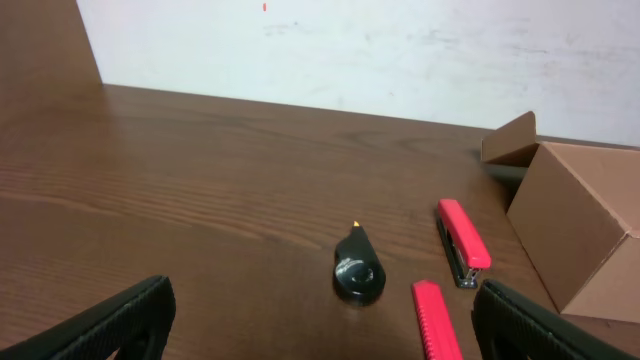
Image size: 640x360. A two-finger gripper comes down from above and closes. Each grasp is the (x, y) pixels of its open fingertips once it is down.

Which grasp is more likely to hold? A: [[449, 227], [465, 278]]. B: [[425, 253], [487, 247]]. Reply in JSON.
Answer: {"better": "B", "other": "too_narrow"}

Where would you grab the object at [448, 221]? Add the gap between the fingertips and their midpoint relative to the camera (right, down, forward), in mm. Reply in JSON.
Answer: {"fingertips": [[424, 251], [489, 250]], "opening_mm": 67, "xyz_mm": [132, 69, 316]}

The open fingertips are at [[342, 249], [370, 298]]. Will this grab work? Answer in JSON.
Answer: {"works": false, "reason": "too_narrow"}

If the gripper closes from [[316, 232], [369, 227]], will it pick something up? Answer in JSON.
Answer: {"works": false, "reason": "slips"}

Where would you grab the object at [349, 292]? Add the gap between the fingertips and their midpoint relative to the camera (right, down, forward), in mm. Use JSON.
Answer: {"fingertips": [[322, 262], [381, 254]], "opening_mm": 59, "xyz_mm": [29, 74, 311]}

